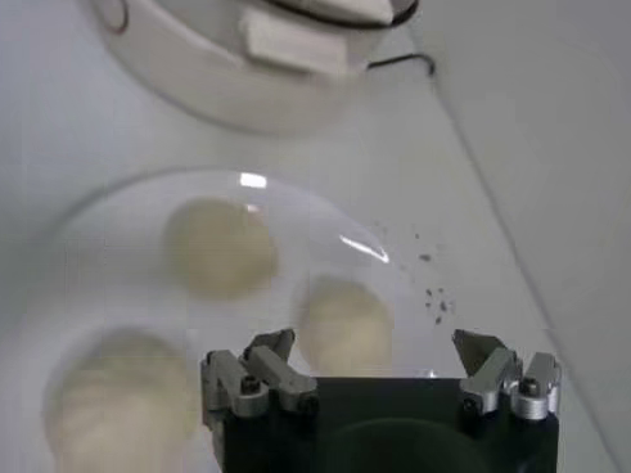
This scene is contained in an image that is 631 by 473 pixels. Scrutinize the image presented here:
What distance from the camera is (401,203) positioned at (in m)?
0.475

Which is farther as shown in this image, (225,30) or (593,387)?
(593,387)

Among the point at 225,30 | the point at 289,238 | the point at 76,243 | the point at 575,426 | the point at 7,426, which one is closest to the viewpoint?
the point at 7,426

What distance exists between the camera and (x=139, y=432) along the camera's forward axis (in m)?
0.274

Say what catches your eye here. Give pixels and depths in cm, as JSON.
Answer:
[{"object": "plate", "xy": [325, 230], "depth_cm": 39.6}]

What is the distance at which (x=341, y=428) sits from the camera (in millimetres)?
134

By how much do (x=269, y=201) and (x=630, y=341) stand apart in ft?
1.256

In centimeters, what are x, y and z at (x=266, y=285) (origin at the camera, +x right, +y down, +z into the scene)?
(-3.9, 4.1, 35.5)

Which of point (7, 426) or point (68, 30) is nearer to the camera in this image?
point (7, 426)

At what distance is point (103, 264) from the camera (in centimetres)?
30.3

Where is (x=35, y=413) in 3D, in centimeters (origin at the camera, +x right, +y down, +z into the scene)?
(-15.7, 9.9, 25.2)

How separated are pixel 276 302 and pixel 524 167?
35.8 centimetres

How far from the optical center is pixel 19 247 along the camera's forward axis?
0.305m

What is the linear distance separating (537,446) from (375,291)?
264mm

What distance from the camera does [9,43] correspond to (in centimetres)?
38.0

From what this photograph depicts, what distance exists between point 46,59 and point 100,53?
4.4 centimetres

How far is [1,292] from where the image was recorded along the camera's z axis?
288mm

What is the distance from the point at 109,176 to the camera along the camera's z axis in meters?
0.355
